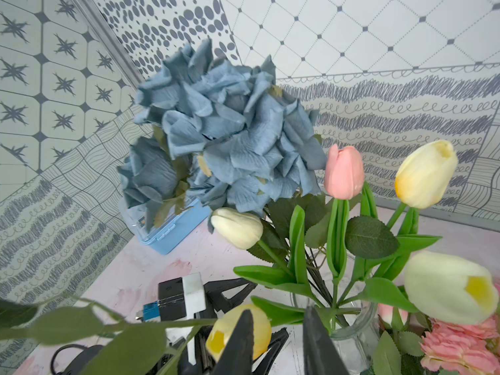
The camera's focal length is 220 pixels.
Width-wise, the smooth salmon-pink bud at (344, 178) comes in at 3.1 cm.
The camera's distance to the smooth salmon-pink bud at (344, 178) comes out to 18.2 cm.
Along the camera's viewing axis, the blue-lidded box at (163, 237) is 55.4 cm out.
